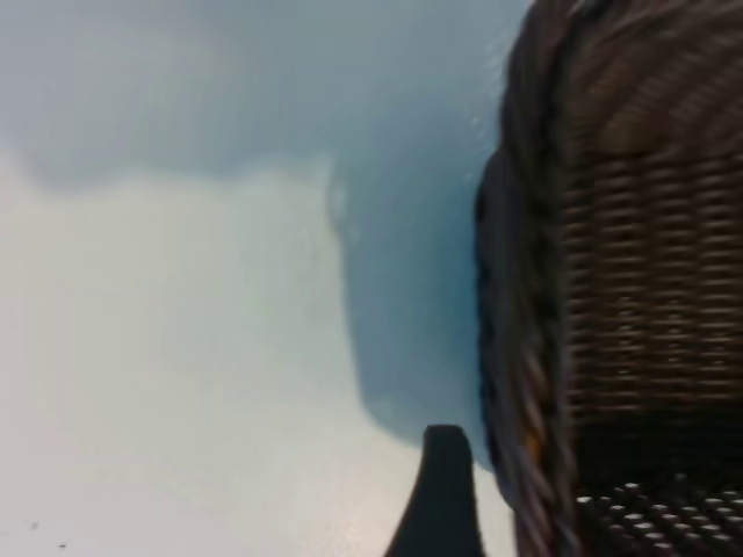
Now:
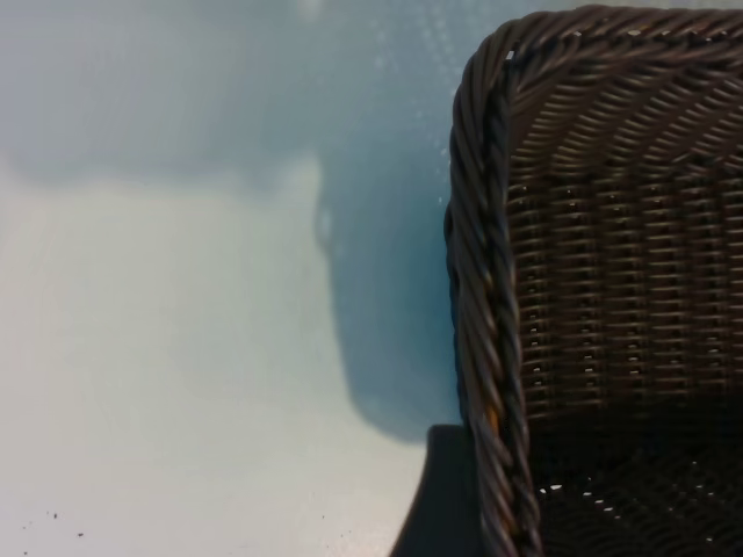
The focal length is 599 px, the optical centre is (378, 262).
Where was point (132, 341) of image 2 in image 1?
[116, 333]
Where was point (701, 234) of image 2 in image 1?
out of view
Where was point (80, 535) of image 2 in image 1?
[62, 546]
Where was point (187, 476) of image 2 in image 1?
[178, 481]
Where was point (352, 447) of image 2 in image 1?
[360, 450]
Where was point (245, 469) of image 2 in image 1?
[242, 473]
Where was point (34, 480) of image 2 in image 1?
[6, 486]
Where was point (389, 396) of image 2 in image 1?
[403, 395]
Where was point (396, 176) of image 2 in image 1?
[419, 148]
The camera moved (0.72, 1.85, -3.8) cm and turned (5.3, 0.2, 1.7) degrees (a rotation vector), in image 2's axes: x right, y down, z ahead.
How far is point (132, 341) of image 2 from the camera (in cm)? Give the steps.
Same point in image 1: (116, 333)
Lens distortion: small
With the camera's turn undone = (116, 333) rotated by (-5.3, -0.2, -1.7) degrees = (112, 398)
Disparity in y = 398 - 341 = 57 px
Pixels from centre = 398 - 262 = 136 px
Depth = (focal length * move down - pixels from centre * move ahead) / disparity = (599 * 1.85 - 136 * (-3.8)) / 57 = (1108.15 - (-516.8)) / 57 = 1624.95 / 57 = 28.5 cm
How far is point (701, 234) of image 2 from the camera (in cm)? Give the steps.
Same point in image 1: out of view, so can't triangulate
Depth ≈ 34.4 cm
